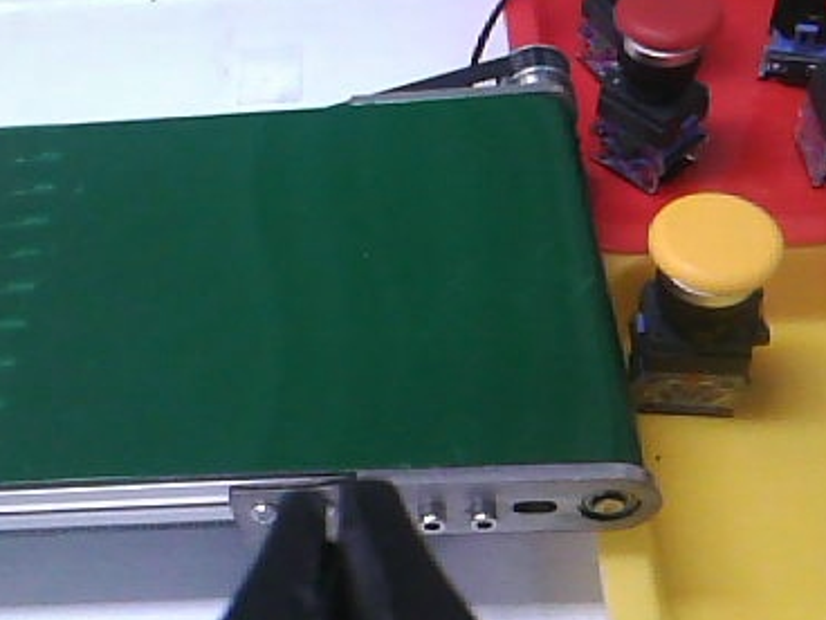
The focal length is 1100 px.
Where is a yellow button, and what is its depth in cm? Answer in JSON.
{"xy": [714, 241], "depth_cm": 32.4}
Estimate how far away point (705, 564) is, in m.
0.34
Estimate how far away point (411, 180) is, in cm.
36.3
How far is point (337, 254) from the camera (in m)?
0.35
